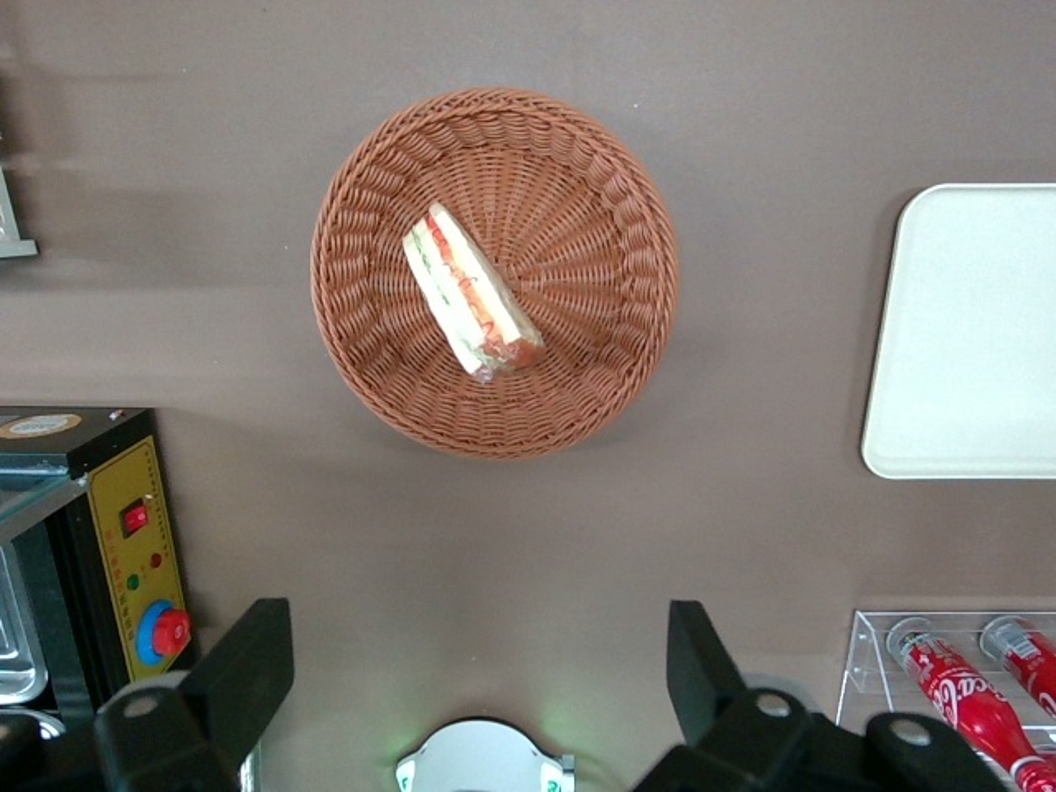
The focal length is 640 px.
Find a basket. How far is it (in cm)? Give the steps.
Pixel: (380, 372)
Edges: (494, 89), (494, 457)
Size in pixels = 457 - 89 = 368 px
Real size ≈ 29.0 cm
Distance from the camera = focal length * real size / size in pixels = 640 * 29.0 / 368 = 50.4 cm
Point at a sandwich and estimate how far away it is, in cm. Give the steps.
Pixel: (469, 291)
Edges: (434, 316), (496, 272)
Size in pixels = sqrt((496 - 434)^2 + (316 - 272)^2) = 76 px
Real size ≈ 5.7 cm
Distance from the camera = focal length * real size / size in pixels = 640 * 5.7 / 76 = 48.0 cm
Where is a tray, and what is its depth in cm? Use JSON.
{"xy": [972, 330], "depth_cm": 56.7}
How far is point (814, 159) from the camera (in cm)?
52.6
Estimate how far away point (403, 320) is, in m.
0.565
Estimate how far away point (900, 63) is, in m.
0.504
